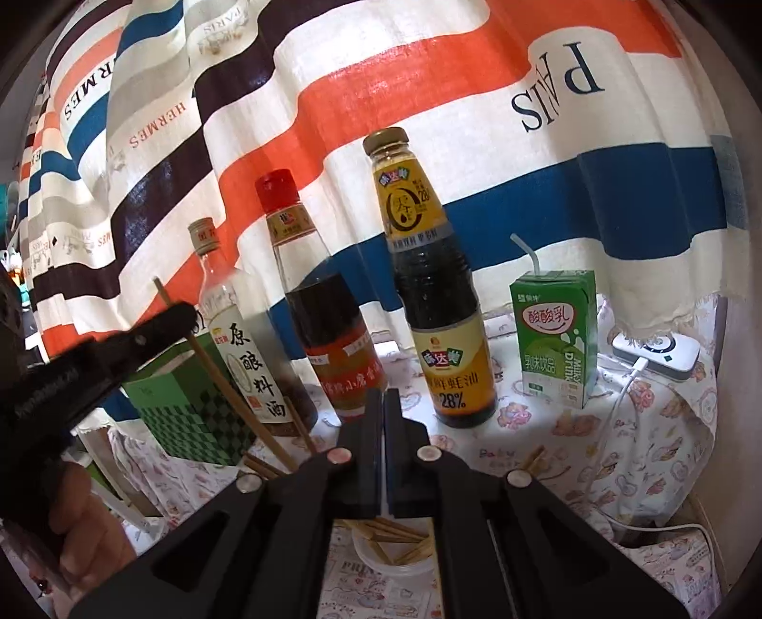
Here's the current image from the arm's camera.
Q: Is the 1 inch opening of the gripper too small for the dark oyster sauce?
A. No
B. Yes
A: B. Yes
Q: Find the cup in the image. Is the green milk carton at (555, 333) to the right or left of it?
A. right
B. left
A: A. right
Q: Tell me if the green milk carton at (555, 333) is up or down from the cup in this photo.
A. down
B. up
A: B. up
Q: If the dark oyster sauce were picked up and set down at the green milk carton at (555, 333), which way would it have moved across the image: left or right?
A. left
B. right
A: B. right
